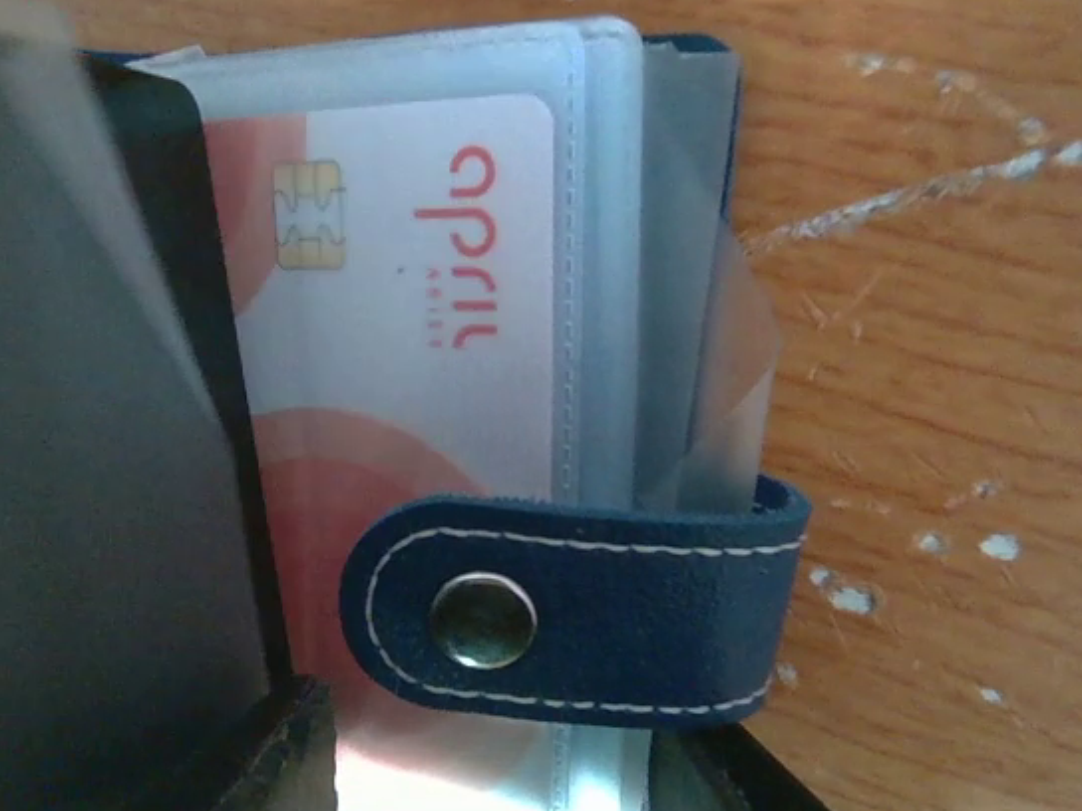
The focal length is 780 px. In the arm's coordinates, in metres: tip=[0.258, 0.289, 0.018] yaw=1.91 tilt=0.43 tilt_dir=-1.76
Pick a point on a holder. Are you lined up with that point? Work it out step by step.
Holder: at (609, 251)
Where the gripper would land: (500, 712)
Error right in the picture ≈ 0.013 m
Error up in the picture ≈ 0.056 m
Picture right, in the arm's axes = (cos(yaw), sin(yaw)) = (cos(1.91), sin(1.91)) = (-0.333, 0.943)
Picture up, in the arm's axes = (-sin(yaw), cos(yaw)) = (-0.943, -0.333)
Move = error right · picture right + error up · picture up = 0.013 · (-0.333, 0.943) + 0.056 · (-0.943, -0.333) = (-0.057, -0.006) m
Goal = tip + move = (0.258, 0.289) + (-0.057, -0.006) = (0.201, 0.283) m
Distance to move = √((-0.057)² + (-0.006)²) = 0.057 m
Lined up (within 0.02 m)? 0.057 ≥ 0.02, so no
